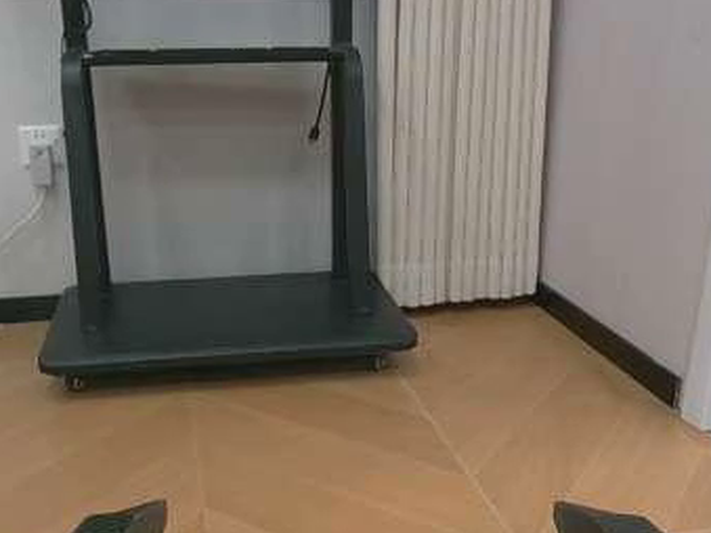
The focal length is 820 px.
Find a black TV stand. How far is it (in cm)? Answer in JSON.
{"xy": [114, 328], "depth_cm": 158.9}
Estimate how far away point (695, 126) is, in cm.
133.7
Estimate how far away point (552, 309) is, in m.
1.875
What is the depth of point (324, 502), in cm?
119.2
